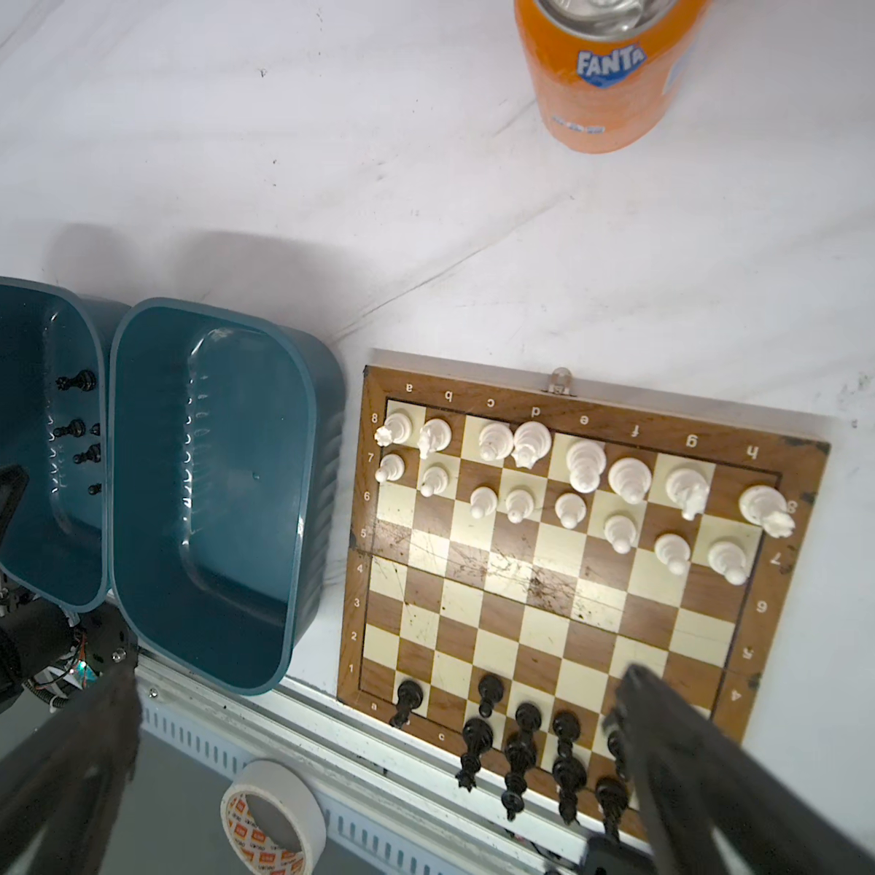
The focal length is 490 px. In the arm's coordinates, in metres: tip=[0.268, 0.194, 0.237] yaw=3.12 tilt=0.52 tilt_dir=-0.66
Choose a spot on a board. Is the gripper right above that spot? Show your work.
Board: pixel (472, 596)
Going straight down, the gripper lands at: (515, 454)
Offset right in the picture: about -0.024 m
Offset up in the picture: about -0.094 m
Picture right, in the arm's axes = (cos(yaw), sin(yaw)) = (cos(3.12), sin(3.12)) = (-1.000, 0.022)
Picture up, in the arm's axes = (-sin(yaw), cos(yaw)) = (-0.022, -1.000)
Move = offset right * picture right + offset up * picture up = -0.024 * (-1.000, 0.022) + (-0.094) * (-0.022, -1.000) = (0.026, 0.093) m
New position = tip + move = (0.268, 0.194) + (0.026, 0.093) = (0.294, 0.287) m
Distance to move = sqrt(0.026^2 + 0.093^2) = 0.097 m
Lined up (within 0.02 m)? 0.097 >= 0.02, so no
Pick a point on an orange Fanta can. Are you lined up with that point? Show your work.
Orange Fanta can: pixel (607, 49)
Going straight down, the gripper lands at: (515, 454)
Offset right in the picture: about 0.034 m
Offset up in the picture: about 0.146 m
Picture right, in the arm's axes = (cos(yaw), sin(yaw)) = (cos(3.12), sin(3.12)) = (-1.000, 0.022)
Picture up, in the arm's axes = (-sin(yaw), cos(yaw)) = (-0.022, -1.000)
Move = offset right * picture right + offset up * picture up = 0.034 * (-1.000, 0.022) + 0.146 * (-0.022, -1.000) = (-0.037, -0.145) m
New position = tip + move = (0.268, 0.194) + (-0.037, -0.145) = (0.231, 0.049) m
Distance to move = sqrt((-0.037)^2 + (-0.145)^2) = 0.150 m
Lined up (within 0.02 m)? 0.150 >= 0.02, so no
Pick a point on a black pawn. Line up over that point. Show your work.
Black pawn: pixel (408, 694)
Going straight down, the gripper lands at: (515, 454)
Offset right in the picture: about -0.064 m
Offset up in the picture: about -0.167 m
Picture right, in the arm's axes = (cos(yaw), sin(yaw)) = (cos(3.12), sin(3.12)) = (-1.000, 0.022)
Picture up, in the arm's axes = (-sin(yaw), cos(yaw)) = (-0.022, -1.000)
Move = offset right * picture right + offset up * picture up = -0.064 * (-1.000, 0.022) + (-0.167) * (-0.022, -1.000) = (0.068, 0.166) m
New position = tip + move = (0.268, 0.194) + (0.068, 0.166) = (0.336, 0.360) m
Distance to move = sqrt(0.068^2 + 0.166^2) = 0.179 m
Lined up already (within 0.02 m)? 0.179 >= 0.02, so no
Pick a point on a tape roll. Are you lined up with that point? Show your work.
Tape roll: pixel (267, 788)
Going straight down, the gripper lands at: (515, 454)
Offset right in the picture: about -0.188 m
Offset up in the picture: about -0.289 m
Picture right, in the arm's axes = (cos(yaw), sin(yaw)) = (cos(3.12), sin(3.12)) = (-1.000, 0.022)
Picture up, in the arm's axes = (-sin(yaw), cos(yaw)) = (-0.022, -1.000)
Move = offset right * picture right + offset up * picture up = -0.188 * (-1.000, 0.022) + (-0.289) * (-0.022, -1.000) = (0.194, 0.285) m
New position = tip + move = (0.268, 0.194) + (0.194, 0.285) = (0.462, 0.479) m
Distance to move = sqrt(0.194^2 + 0.285^2) = 0.345 m
Lined up (within 0.02 m)? 0.345 >= 0.02, so no
